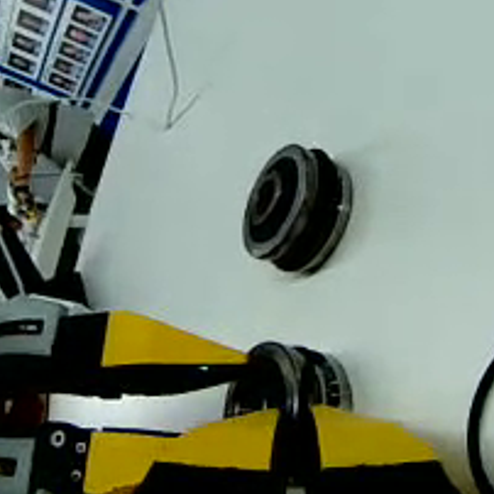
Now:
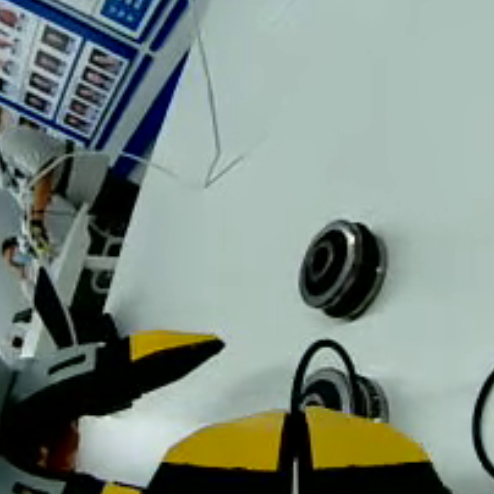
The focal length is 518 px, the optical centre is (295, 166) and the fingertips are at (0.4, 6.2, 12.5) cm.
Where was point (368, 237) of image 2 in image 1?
[327, 166]
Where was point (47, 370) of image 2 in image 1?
out of view
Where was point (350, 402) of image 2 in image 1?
[298, 385]
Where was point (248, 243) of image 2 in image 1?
[201, 186]
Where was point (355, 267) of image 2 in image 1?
[307, 205]
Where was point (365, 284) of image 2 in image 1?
[322, 227]
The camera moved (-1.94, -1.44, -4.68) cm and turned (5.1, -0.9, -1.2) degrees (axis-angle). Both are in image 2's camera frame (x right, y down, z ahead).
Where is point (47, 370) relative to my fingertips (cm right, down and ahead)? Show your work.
Same point in image 1: out of view, so can't triangulate
Depth ~ 24.1 cm
Right of the camera ~ -13.3 cm
Down from the camera ~ 11.0 cm
From the fingertips = (right, down, depth) - fingertips = (-13.3, 11.0, 24.1) - (0.4, 6.2, 12.5) = (-13.7, 4.8, 11.6) cm
Between the fingers? no
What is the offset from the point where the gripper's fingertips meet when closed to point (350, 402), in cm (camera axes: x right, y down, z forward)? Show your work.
Same point in image 1: (298, 385)
Lens distortion: too large to triangulate
Depth ~ 17.1 cm
Right of the camera ~ 2.0 cm
Down from the camera ~ 8.4 cm
From the fingertips = (right, down, depth) - fingertips = (2.0, 8.4, 17.1) - (0.4, 6.2, 12.5) = (1.6, 2.2, 4.6) cm
Between the fingers? no
